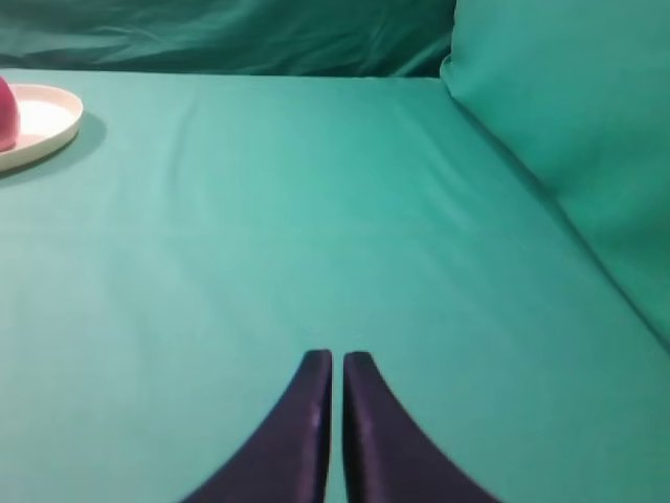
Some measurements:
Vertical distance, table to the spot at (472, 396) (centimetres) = 0
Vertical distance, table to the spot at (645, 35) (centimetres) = 15
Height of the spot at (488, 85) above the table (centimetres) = 5
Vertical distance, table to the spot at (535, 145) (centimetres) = 4
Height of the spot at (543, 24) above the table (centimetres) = 13
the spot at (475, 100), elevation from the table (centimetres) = 2
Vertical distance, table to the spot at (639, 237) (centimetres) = 5
